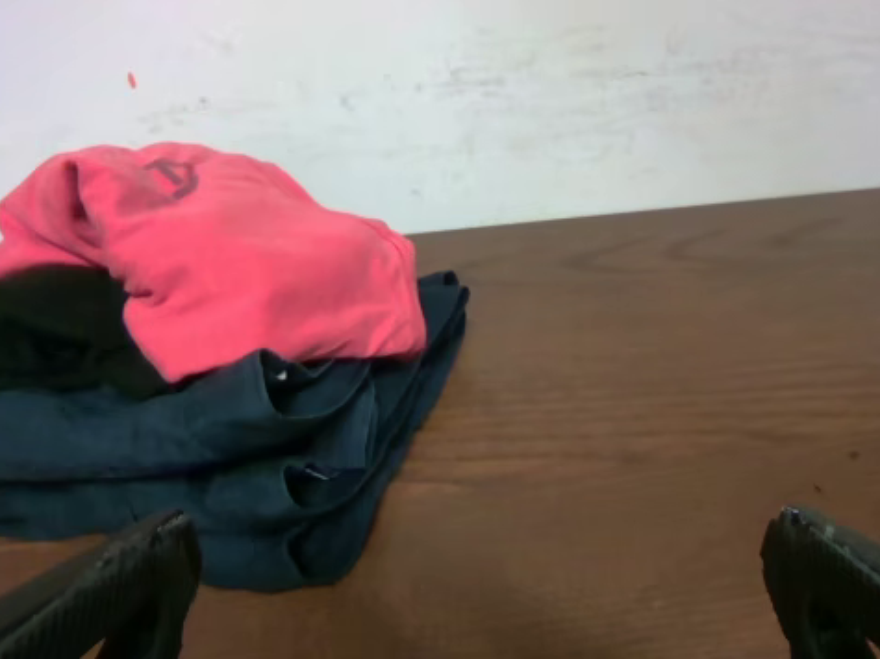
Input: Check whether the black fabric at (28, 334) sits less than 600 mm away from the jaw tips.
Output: Yes
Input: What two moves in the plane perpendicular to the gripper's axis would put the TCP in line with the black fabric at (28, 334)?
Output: Left: 230 mm, down: 63 mm
